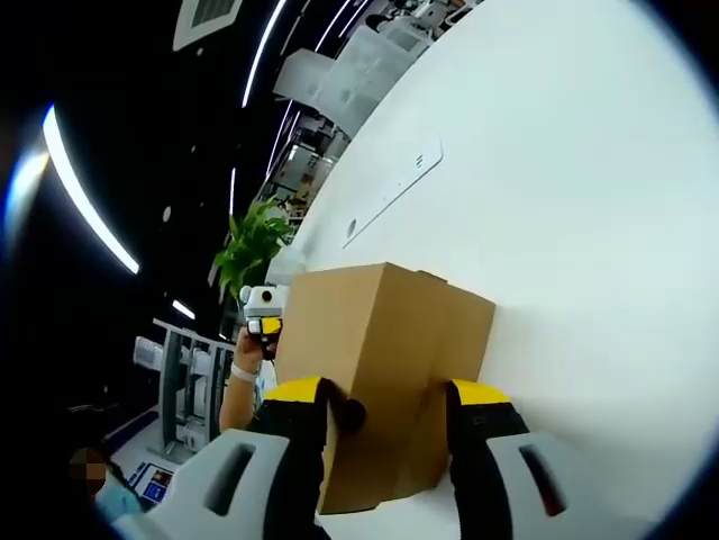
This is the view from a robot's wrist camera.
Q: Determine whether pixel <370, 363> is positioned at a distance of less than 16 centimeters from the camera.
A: Yes.
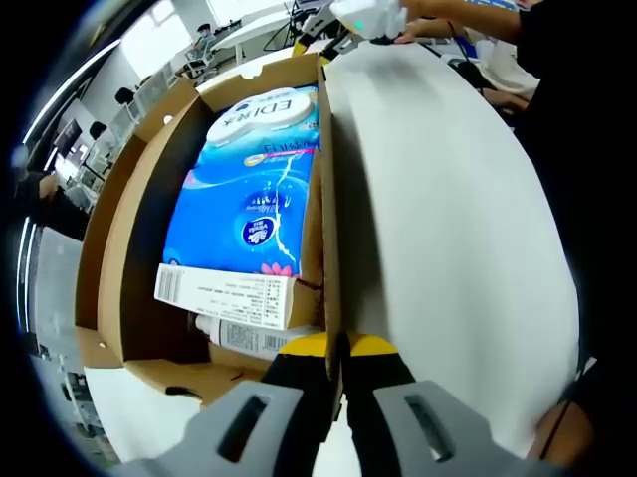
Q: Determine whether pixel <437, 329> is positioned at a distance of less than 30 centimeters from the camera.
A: Yes.
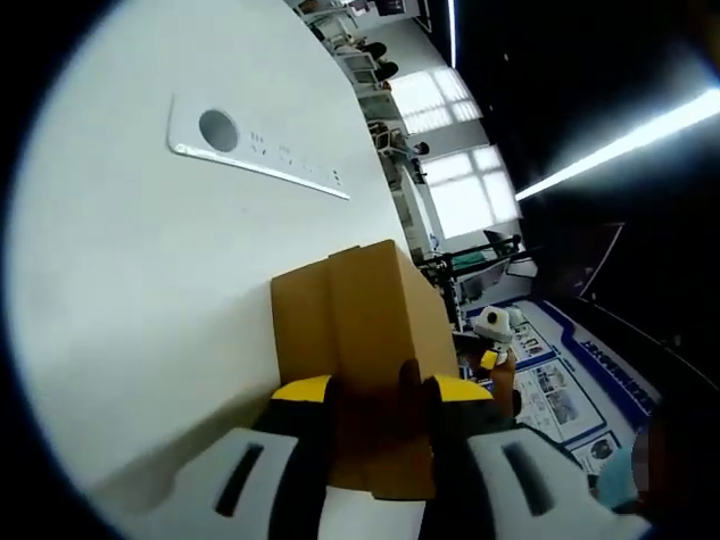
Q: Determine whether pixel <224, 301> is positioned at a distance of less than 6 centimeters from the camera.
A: No.
